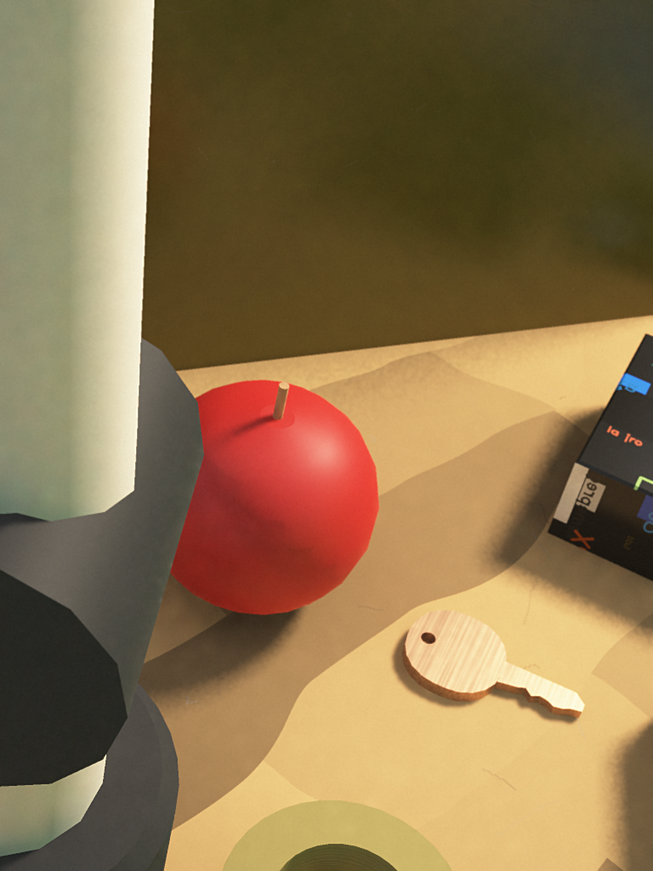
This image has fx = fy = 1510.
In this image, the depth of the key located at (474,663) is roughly 39.1 centimetres.
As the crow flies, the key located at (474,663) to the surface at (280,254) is 13.4 centimetres.
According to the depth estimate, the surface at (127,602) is 23.9 centimetres from the camera.
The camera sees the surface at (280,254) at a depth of 44.3 centimetres.
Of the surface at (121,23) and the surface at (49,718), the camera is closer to the surface at (121,23).
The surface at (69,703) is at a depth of 24.0 centimetres.
